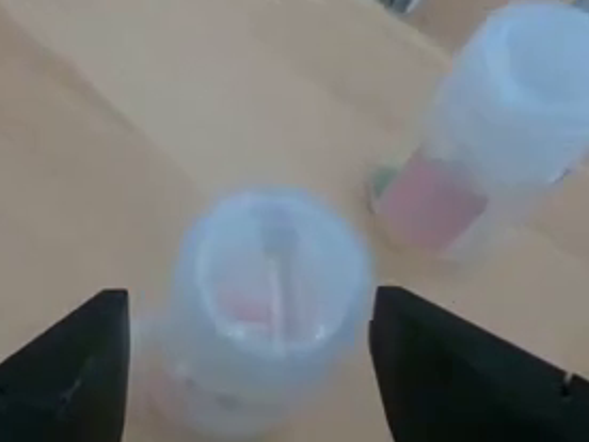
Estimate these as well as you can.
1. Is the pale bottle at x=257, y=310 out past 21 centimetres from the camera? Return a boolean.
False
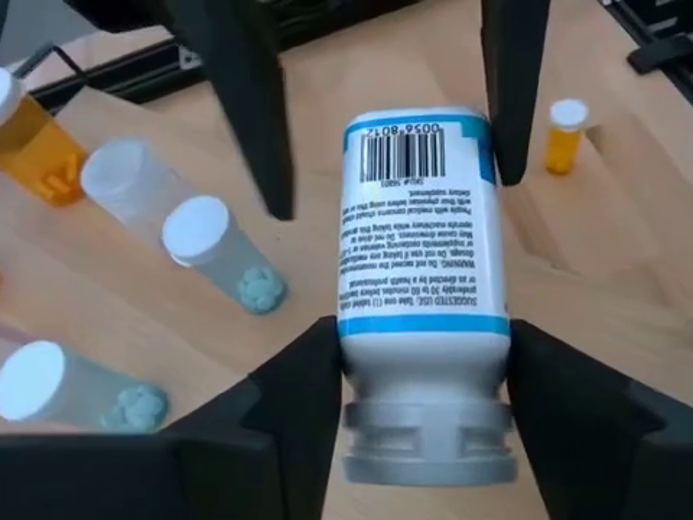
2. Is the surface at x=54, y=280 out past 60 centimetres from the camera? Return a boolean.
False
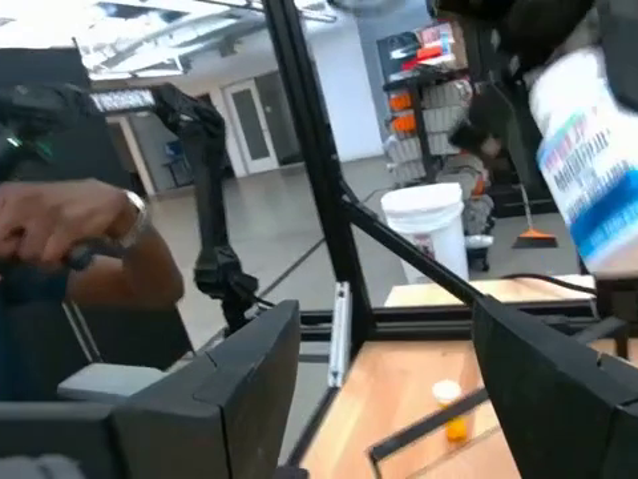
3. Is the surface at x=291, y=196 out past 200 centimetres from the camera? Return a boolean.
True
